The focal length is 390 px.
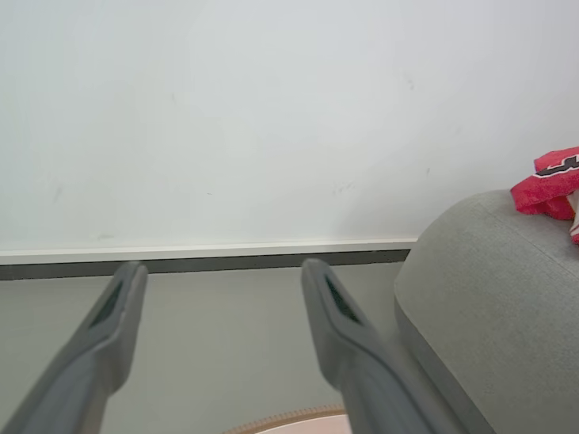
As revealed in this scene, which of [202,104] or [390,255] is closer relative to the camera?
[202,104]

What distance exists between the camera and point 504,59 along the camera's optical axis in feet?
2.692

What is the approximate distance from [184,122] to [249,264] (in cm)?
36.4

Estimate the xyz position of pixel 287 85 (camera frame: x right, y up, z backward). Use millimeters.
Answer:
(-6, 228, -691)

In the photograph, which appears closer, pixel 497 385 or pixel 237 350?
pixel 497 385

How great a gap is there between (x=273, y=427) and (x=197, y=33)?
56.3cm

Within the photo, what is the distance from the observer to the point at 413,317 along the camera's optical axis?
0.700 meters

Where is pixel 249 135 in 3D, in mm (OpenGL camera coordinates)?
(-75, 150, -715)

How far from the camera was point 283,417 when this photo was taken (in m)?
0.438

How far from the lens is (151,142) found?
2.142 ft

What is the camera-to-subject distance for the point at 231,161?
731mm

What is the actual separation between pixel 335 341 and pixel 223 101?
63.3cm

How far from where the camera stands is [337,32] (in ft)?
2.211

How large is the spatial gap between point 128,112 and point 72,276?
368 mm

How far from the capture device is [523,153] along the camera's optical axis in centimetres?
98.4

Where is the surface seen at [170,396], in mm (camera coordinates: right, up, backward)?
(-186, -287, -574)

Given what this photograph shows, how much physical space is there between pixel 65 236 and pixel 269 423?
523mm

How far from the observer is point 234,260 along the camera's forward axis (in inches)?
33.73

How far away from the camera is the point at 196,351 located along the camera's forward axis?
2.161ft

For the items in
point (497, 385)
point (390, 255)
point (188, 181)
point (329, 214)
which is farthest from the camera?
point (390, 255)

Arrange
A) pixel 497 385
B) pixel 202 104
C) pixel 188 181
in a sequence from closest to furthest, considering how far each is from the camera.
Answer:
pixel 497 385, pixel 202 104, pixel 188 181

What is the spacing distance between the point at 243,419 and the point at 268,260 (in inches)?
15.08
